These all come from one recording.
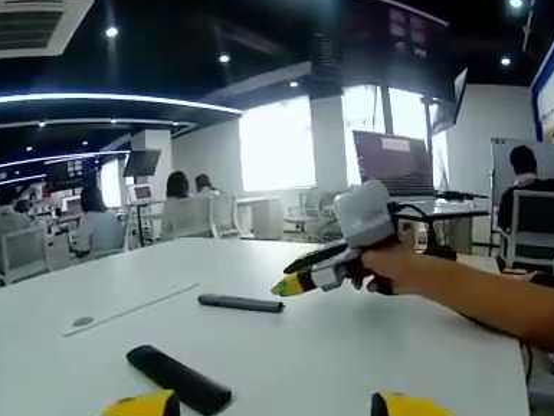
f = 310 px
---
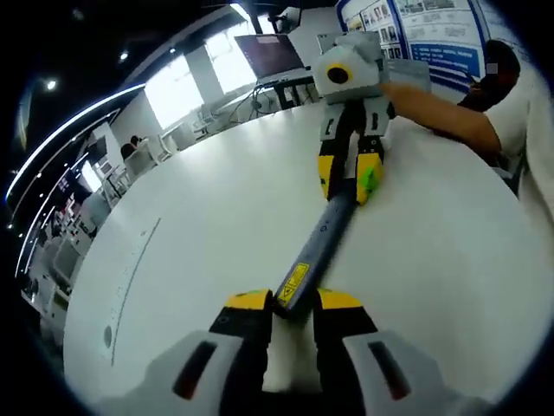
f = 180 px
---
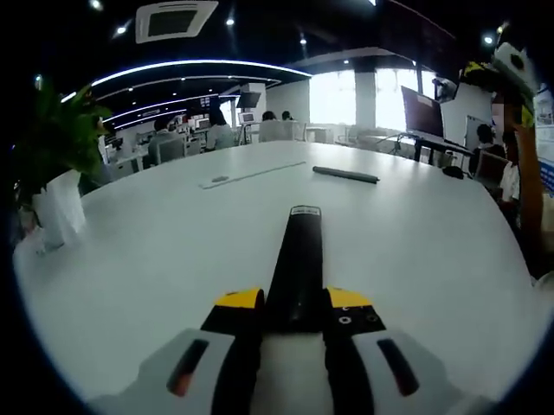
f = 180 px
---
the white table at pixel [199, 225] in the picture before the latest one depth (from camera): 226 millimetres
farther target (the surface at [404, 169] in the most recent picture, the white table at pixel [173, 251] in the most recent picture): The surface at [404, 169] in the most recent picture
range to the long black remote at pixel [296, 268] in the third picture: 126 millimetres
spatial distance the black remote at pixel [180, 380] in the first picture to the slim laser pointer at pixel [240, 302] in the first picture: 213 millimetres
